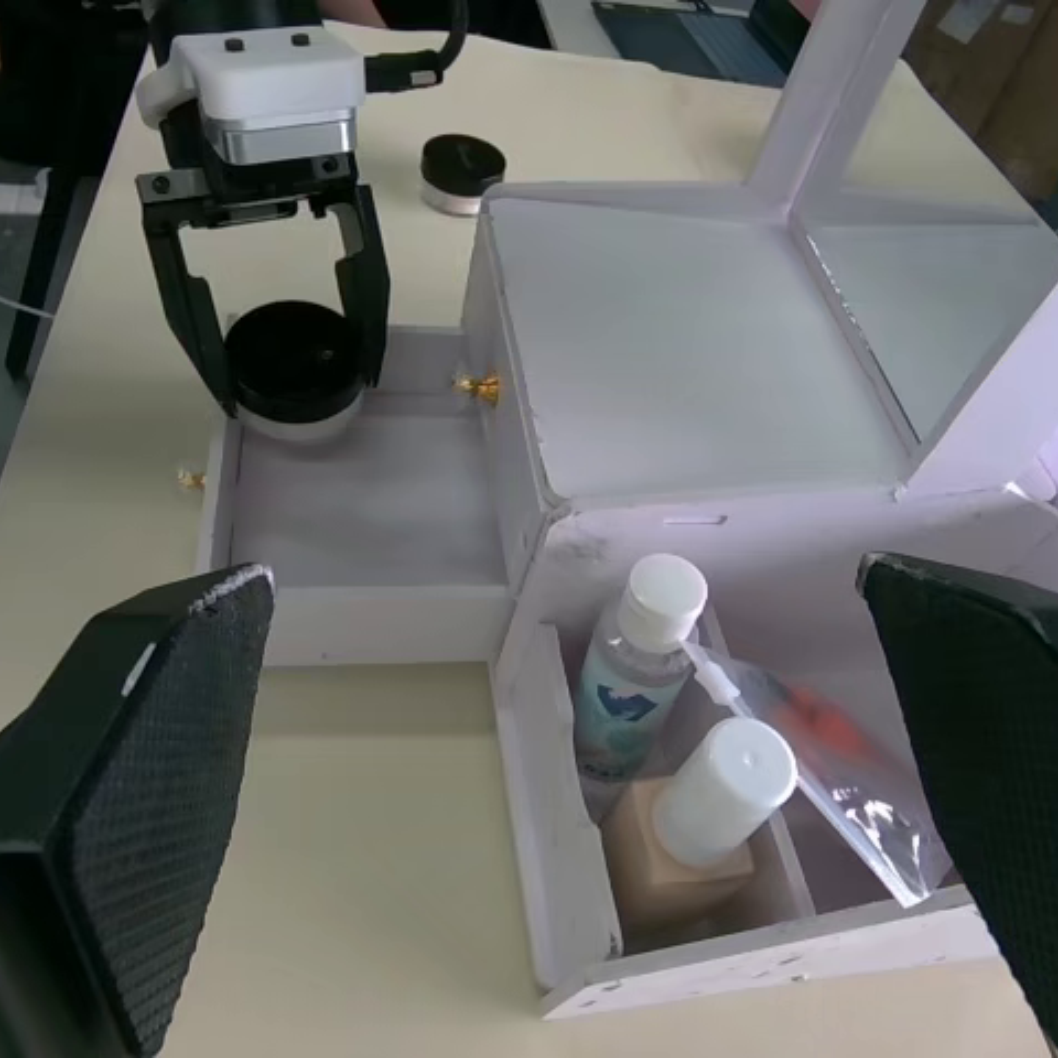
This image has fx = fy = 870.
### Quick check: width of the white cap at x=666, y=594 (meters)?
0.02 meters

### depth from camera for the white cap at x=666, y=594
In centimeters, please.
24 centimeters

